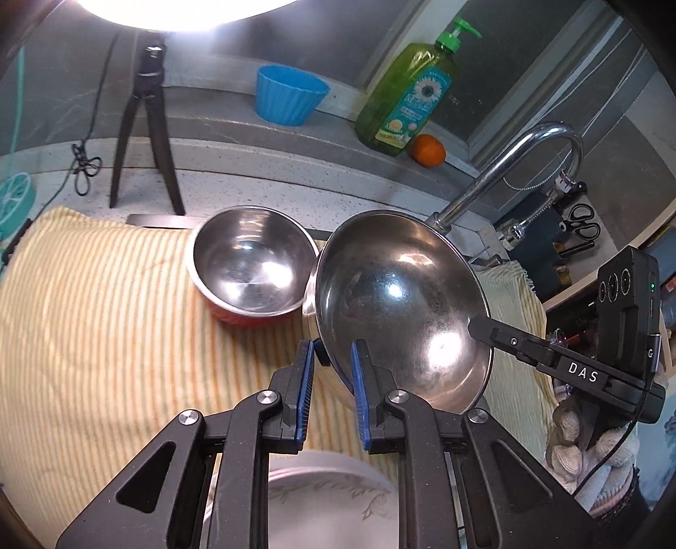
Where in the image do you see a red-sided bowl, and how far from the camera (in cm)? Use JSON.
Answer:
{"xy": [251, 264], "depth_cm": 23.4}

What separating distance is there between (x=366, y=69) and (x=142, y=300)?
49.3cm

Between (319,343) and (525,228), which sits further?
(525,228)

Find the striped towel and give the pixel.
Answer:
(105, 303)

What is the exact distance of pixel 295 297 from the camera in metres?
0.219

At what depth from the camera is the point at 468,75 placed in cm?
37.5

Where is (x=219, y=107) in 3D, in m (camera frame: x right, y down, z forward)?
(-0.167, -0.252, 0.289)

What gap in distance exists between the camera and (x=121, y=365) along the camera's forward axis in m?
0.150

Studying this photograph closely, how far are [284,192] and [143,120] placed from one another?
0.816ft

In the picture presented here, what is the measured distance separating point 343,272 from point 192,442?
13.4 centimetres

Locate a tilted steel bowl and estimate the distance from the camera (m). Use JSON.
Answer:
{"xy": [401, 303], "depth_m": 0.193}

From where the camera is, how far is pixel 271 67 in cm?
28.5

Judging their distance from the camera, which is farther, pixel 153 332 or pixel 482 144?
pixel 482 144

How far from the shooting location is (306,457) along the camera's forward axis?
161mm

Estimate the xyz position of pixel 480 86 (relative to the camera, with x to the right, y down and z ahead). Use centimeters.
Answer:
(33.7, -44.7, 40.0)

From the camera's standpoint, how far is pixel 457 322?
0.619 ft

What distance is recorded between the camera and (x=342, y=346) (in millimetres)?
153

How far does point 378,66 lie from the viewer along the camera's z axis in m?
0.348

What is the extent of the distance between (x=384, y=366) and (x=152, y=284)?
209 millimetres

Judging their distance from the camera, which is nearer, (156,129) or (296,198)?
(156,129)
